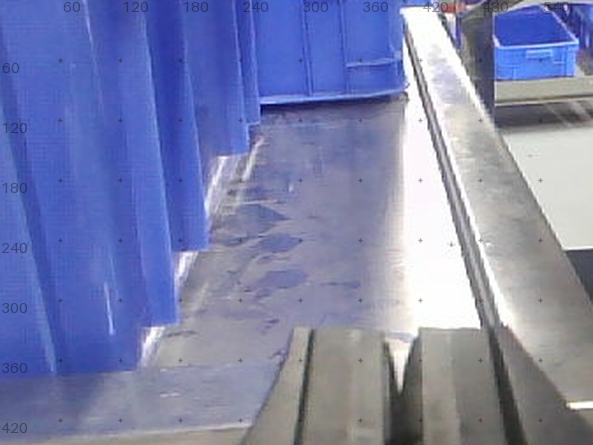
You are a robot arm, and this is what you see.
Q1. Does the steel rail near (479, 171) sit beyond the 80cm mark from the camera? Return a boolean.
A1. false

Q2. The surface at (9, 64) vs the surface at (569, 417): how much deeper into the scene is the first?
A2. 17.1cm

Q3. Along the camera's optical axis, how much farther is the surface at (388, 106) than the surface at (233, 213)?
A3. 14.6cm

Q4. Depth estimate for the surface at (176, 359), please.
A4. 31.8cm

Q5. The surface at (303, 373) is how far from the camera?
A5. 10.3cm

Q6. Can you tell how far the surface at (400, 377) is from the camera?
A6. 10.4cm

